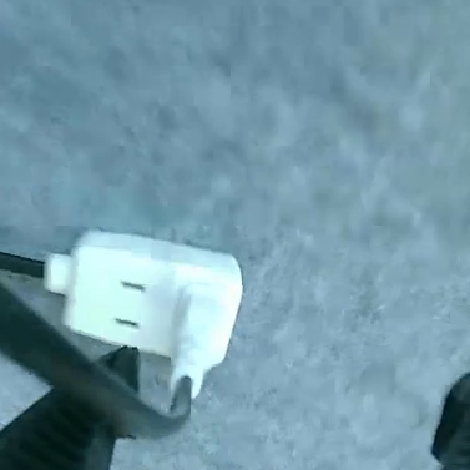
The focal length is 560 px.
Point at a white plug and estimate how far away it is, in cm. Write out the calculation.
Pixel: (158, 297)
Edges: (45, 278), (231, 330)
Size in the image = √((231 - 45)² + (330 - 278)²) = 193 px
Actual size ≈ 5.8 cm
Depth = focal length · actual size / size in the image = 560 · 5.8 / 193 = 16.8 cm
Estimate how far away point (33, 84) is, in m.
0.153
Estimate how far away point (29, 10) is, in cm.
14.5
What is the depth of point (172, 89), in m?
0.152
